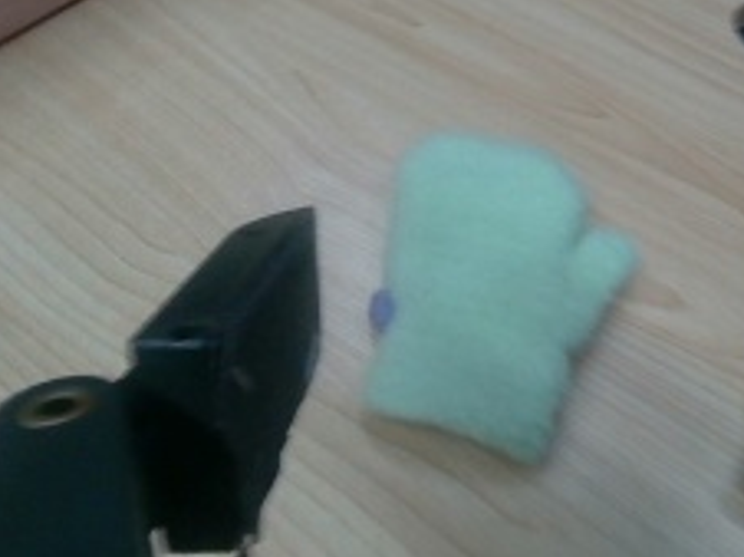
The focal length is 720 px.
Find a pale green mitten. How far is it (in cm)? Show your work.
Pixel: (482, 281)
Opposite edges: (386, 257), (598, 330)
Apparent size = sqrt((598 - 386)^2 + (330 - 257)^2) = 224 px
Physical size ≈ 7.4 cm
Distance from the camera = focal length * physical size / apparent size = 720 * 7.4 / 224 = 23.8 cm
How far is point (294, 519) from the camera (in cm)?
20.9
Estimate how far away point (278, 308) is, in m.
0.084
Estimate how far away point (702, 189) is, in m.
0.282
